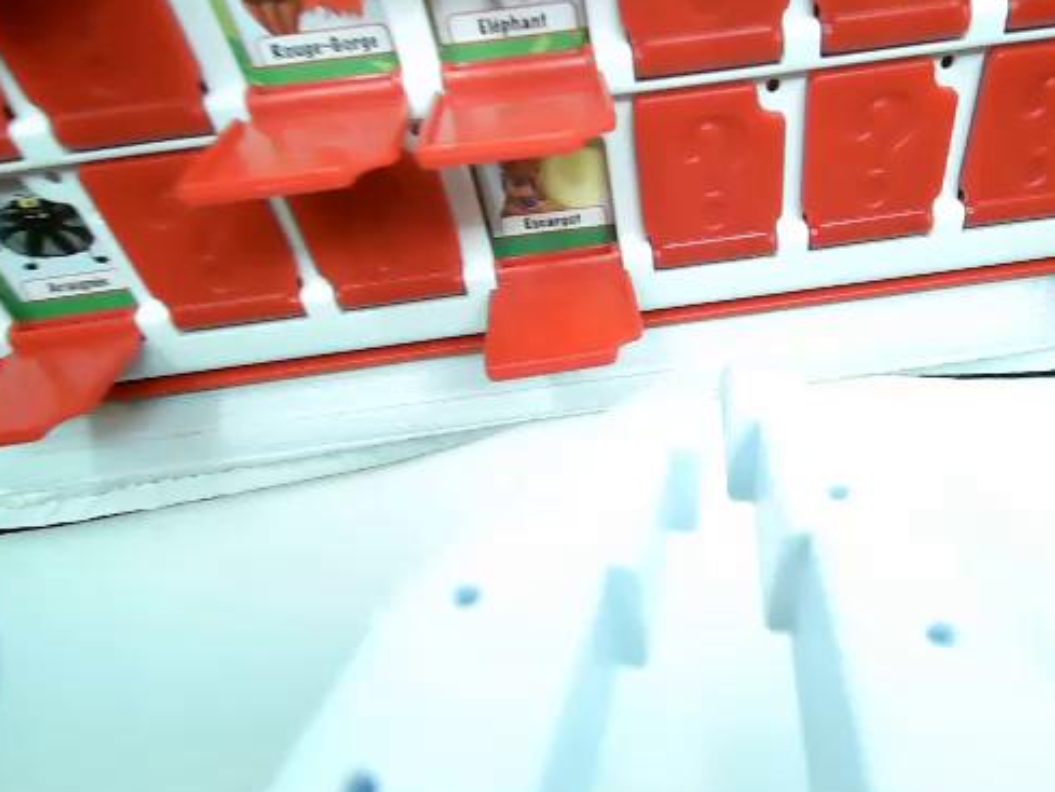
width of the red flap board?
2.8 centimetres
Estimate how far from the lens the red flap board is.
13.3 centimetres
